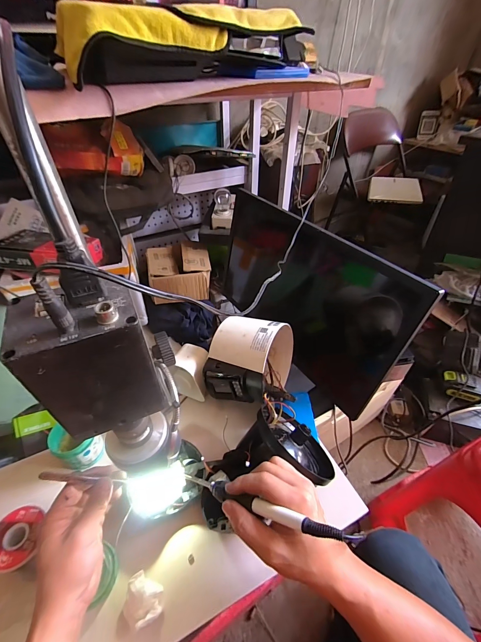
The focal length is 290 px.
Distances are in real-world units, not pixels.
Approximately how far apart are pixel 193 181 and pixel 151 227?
34.2cm

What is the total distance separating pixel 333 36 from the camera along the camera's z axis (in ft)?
4.212

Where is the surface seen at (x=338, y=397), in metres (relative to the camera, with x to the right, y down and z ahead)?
(0.255, 0.199, 0.749)

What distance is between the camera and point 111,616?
338 mm

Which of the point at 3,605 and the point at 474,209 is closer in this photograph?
the point at 3,605

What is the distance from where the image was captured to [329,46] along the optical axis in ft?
4.274

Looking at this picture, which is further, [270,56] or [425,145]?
[425,145]

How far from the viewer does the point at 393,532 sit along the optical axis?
41.2 centimetres

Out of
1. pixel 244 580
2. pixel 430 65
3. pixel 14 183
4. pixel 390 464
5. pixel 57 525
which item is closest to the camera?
pixel 57 525

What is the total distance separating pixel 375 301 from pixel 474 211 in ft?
2.619

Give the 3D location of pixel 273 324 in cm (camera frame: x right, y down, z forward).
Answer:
(5.4, 0.7, 46.9)

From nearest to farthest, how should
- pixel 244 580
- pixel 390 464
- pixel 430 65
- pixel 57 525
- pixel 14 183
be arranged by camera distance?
pixel 57 525 < pixel 244 580 < pixel 14 183 < pixel 390 464 < pixel 430 65

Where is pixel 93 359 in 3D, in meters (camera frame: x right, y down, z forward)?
(-0.080, 0.021, 0.156)

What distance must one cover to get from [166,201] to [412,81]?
1.664 meters

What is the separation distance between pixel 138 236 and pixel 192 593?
124.2 centimetres

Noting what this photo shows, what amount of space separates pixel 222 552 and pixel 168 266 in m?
0.816

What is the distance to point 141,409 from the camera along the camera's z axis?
0.207 meters

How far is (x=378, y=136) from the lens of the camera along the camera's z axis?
1.615 meters

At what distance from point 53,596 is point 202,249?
95.3 centimetres

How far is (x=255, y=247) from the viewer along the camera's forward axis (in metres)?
1.064

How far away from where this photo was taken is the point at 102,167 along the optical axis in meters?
0.822

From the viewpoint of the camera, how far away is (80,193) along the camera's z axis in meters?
0.864

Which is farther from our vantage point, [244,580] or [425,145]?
[425,145]
